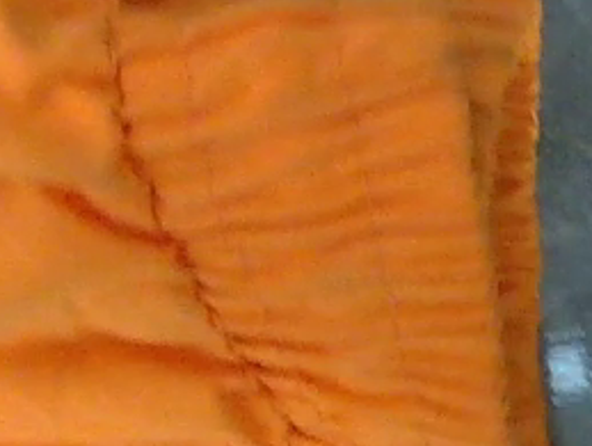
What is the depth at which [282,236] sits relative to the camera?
11.4cm

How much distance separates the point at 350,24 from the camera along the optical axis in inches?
4.13

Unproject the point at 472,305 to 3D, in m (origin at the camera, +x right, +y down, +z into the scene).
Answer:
(0.023, 0.011, 0.116)

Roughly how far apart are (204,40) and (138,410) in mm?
58

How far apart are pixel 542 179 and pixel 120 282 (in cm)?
7.9

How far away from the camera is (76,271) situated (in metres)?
0.120

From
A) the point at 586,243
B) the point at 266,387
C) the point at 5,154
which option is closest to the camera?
the point at 5,154

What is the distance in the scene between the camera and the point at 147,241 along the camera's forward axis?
4.62 inches

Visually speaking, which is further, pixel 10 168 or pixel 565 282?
pixel 565 282

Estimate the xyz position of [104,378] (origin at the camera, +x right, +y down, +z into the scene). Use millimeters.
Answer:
(-28, 23, 134)

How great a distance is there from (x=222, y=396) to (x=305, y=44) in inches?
2.21

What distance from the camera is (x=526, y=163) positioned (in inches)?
5.46

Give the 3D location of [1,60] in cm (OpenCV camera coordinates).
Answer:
(-3.4, -1.9, 10.7)

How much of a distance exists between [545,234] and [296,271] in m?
0.066

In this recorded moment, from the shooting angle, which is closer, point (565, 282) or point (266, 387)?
point (266, 387)

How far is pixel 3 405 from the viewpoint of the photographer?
0.136 m

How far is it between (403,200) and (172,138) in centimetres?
2.9

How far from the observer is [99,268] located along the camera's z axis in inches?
4.71

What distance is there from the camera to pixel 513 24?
0.129 meters

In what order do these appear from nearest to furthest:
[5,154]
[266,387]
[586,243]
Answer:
1. [5,154]
2. [266,387]
3. [586,243]

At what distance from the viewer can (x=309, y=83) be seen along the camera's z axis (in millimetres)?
106

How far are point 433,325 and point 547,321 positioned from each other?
6.0cm

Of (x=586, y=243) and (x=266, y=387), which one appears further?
(x=586, y=243)
